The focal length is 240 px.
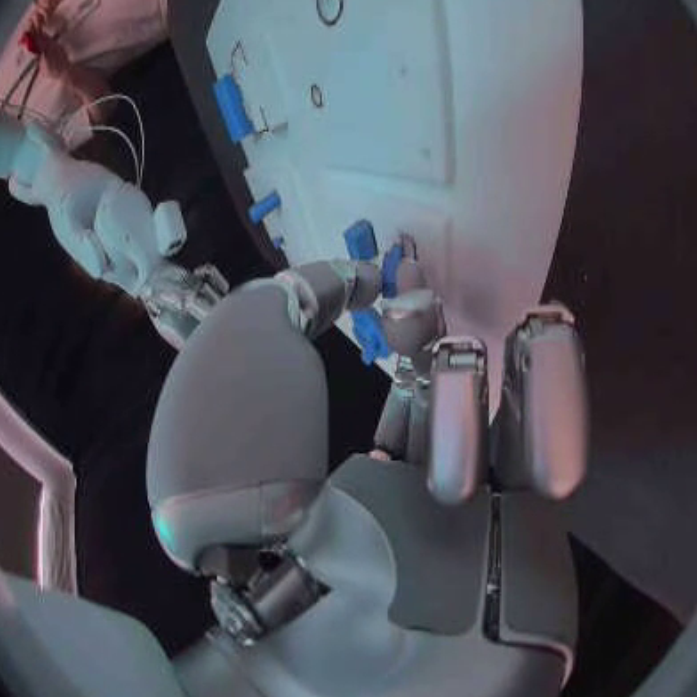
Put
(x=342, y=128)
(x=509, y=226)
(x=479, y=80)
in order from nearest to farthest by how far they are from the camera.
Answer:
1. (x=479, y=80)
2. (x=509, y=226)
3. (x=342, y=128)

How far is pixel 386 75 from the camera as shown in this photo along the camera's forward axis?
78 millimetres

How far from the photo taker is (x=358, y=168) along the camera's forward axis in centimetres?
13.2

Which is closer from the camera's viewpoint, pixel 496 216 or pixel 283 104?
pixel 496 216

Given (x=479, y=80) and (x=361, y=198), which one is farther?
(x=361, y=198)

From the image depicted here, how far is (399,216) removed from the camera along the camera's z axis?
5.14 inches

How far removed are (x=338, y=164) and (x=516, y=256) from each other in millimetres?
122

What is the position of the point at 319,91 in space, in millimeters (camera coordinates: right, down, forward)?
(-20, -124, 111)

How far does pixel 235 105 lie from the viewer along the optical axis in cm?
18.1

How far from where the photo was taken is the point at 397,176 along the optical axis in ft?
0.375

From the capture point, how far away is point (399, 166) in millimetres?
107

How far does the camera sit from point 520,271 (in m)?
0.091

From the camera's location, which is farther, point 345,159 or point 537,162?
point 345,159

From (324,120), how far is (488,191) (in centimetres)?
10.8

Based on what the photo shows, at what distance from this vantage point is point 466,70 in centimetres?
5.6

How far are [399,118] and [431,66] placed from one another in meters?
0.027

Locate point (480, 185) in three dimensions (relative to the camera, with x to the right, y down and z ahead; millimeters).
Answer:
(56, -55, 83)

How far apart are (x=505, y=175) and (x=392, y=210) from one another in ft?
0.237

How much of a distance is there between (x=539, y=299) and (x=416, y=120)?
87 mm

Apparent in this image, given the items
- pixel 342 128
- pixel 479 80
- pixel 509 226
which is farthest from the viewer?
pixel 342 128

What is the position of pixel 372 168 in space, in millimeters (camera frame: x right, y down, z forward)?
(13, -83, 122)

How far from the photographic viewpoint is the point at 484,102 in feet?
0.195

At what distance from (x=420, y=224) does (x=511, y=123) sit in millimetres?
68
